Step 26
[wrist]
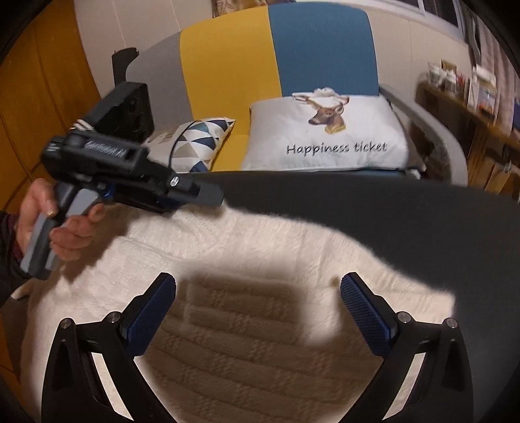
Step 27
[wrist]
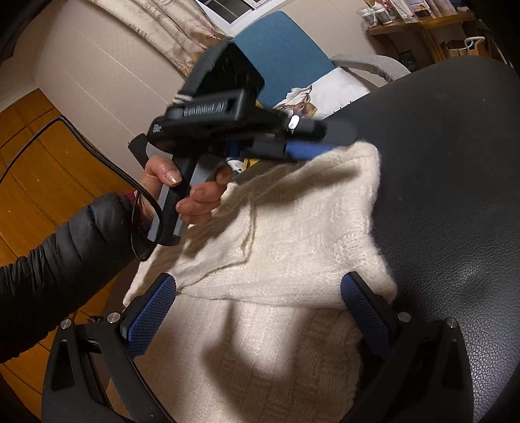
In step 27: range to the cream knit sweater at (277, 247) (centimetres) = 18
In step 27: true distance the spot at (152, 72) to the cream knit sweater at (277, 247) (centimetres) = 137
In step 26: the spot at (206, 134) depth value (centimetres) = 61
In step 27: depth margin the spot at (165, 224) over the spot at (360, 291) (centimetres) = 11
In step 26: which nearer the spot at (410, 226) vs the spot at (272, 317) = spot at (272, 317)
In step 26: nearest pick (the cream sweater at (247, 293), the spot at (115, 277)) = cream sweater at (247, 293)
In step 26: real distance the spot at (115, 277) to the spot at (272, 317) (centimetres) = 15
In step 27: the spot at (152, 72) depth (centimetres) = 89
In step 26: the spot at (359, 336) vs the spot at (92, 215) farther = spot at (92, 215)
